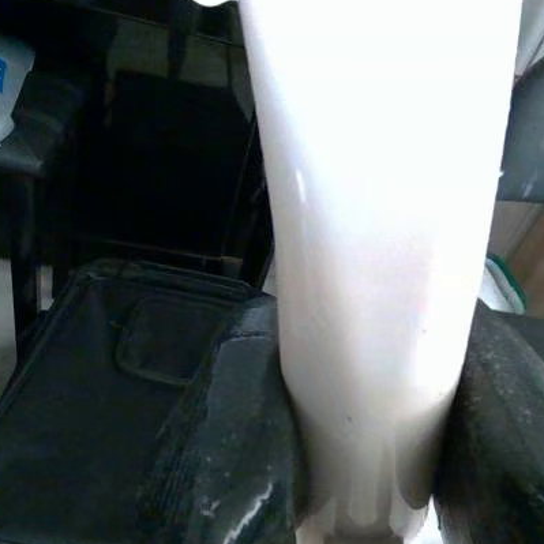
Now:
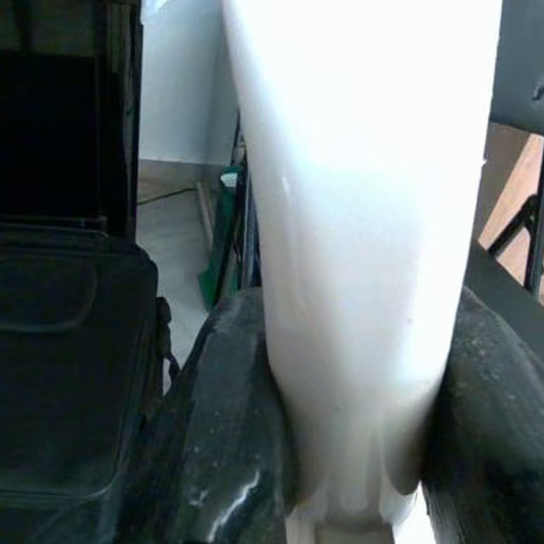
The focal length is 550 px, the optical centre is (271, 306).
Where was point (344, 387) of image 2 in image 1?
moved
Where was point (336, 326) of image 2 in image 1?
moved
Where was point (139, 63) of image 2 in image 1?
hidden
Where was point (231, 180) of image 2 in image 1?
hidden
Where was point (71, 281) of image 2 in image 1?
[214, 332]
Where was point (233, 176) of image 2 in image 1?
hidden
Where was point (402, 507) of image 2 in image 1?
on the gripper
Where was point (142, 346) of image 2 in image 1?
hidden
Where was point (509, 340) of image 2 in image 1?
on the gripper
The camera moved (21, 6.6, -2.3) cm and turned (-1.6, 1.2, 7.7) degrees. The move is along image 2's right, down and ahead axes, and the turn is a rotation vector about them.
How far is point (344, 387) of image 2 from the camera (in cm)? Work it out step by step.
Match in image 1: it moved, so can't triangulate
Depth by eye ≈ 6.1 cm
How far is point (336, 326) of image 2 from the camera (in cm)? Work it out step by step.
Match in image 1: it moved, so can't triangulate
Depth by eye ≈ 5.7 cm
